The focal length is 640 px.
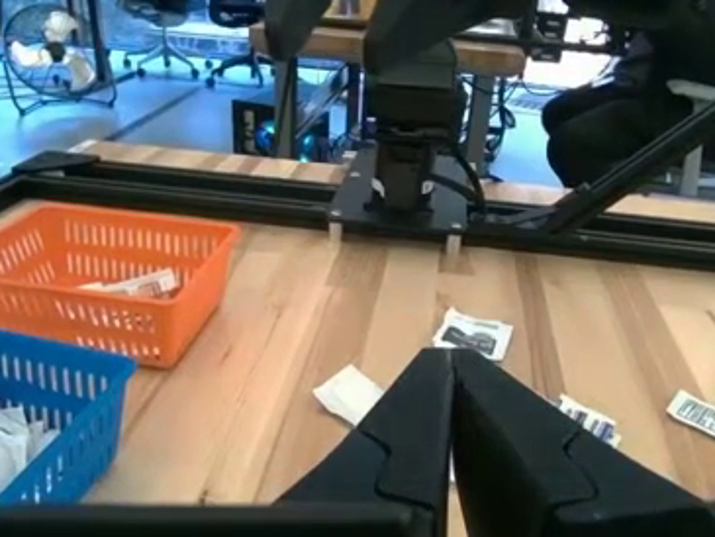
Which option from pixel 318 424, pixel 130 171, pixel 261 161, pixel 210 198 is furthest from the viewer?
pixel 261 161

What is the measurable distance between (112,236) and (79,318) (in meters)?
0.109

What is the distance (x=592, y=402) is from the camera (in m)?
0.380

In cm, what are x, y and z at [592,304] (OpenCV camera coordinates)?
(18.6, 2.9, 48.9)

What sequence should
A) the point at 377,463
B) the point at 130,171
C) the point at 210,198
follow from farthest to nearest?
the point at 130,171
the point at 210,198
the point at 377,463

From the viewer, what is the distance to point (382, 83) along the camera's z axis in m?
0.519

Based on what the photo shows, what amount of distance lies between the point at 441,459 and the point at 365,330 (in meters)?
0.377

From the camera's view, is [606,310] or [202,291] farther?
[606,310]

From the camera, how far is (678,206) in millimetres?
671

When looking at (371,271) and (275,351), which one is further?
(371,271)

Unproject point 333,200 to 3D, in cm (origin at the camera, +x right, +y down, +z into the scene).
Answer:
(-2.1, -6.2, 58.9)

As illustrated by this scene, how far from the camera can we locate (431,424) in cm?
7.6

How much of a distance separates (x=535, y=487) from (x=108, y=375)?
289 millimetres

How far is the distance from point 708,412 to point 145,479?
1.060 feet

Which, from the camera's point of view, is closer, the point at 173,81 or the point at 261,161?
the point at 261,161

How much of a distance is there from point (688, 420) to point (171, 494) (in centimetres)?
29.2

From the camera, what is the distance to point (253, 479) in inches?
12.63

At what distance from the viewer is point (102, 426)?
0.302 metres

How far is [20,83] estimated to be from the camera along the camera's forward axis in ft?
12.905

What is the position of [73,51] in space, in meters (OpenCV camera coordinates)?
(-1.707, -1.306, 3.917)

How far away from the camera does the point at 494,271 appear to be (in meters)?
0.532

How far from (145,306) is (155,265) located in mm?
114

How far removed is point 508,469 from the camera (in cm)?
7.0
